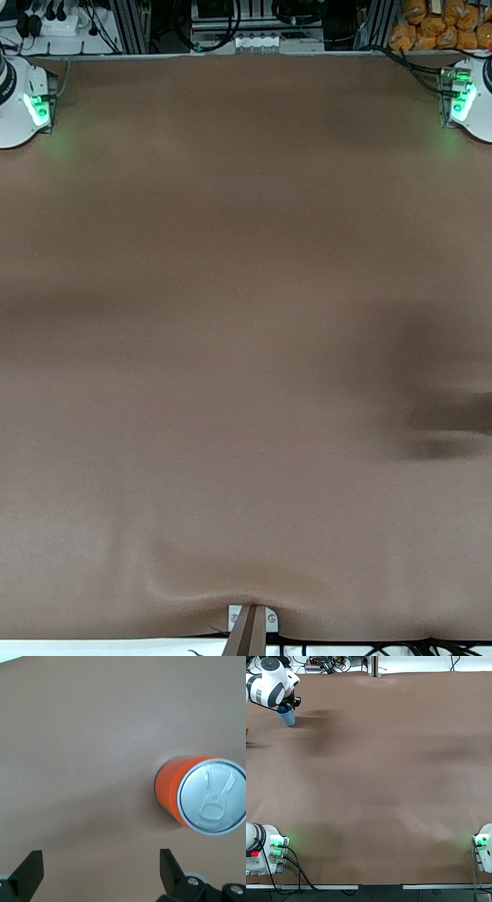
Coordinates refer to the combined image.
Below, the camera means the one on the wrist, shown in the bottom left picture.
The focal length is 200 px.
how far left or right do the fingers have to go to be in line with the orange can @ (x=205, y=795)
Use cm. 20.6 cm right
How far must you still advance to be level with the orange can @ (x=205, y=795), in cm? approx. 25.6 cm
